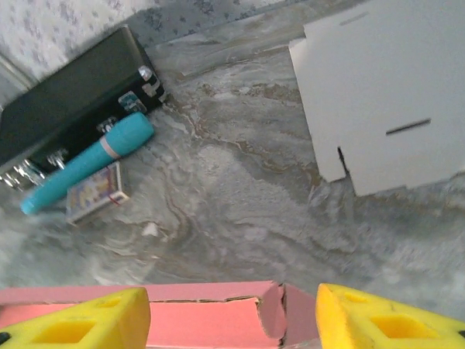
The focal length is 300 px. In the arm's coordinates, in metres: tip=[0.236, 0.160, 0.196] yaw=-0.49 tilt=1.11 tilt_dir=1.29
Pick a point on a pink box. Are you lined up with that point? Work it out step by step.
Pink box: pixel (246, 316)
Where the gripper would land, going straight down: (276, 328)
Error right in the image ≈ -0.010 m
Error up in the image ≈ 0.004 m
Image right, in the arm's axes = (cos(yaw), sin(yaw)) = (cos(-0.49), sin(-0.49)) = (0.882, -0.471)
Image up, in the arm's axes = (-sin(yaw), cos(yaw)) = (0.471, 0.882)
Move = error right · image right + error up · image up = -0.010 · (0.882, -0.471) + 0.004 · (0.471, 0.882) = (-0.007, 0.008) m
New position = tip + move = (0.236, 0.160) + (-0.007, 0.008) = (0.229, 0.168) m
Length of the move = √((-0.007)² + 0.008²) = 0.011 m
Lined up (within 0.02 m)? 0.011 < 0.02, so yes
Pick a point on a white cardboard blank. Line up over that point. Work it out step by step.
White cardboard blank: pixel (382, 66)
Where the gripper would land, going straight down: (276, 328)
Error right in the image ≈ 0.125 m
Error up in the image ≈ 0.291 m
Image right, in the arm's axes = (cos(yaw), sin(yaw)) = (cos(-0.49), sin(-0.49)) = (0.882, -0.471)
Image up, in the arm's axes = (-sin(yaw), cos(yaw)) = (0.471, 0.882)
Move = error right · image right + error up · image up = 0.125 · (0.882, -0.471) + 0.291 · (0.471, 0.882) = (0.247, 0.198) m
New position = tip + move = (0.236, 0.160) + (0.247, 0.198) = (0.483, 0.358) m
Length of the move = √(0.247² + 0.198²) = 0.317 m
Lined up before moving (within 0.02 m)? 0.317 ≥ 0.02, so no
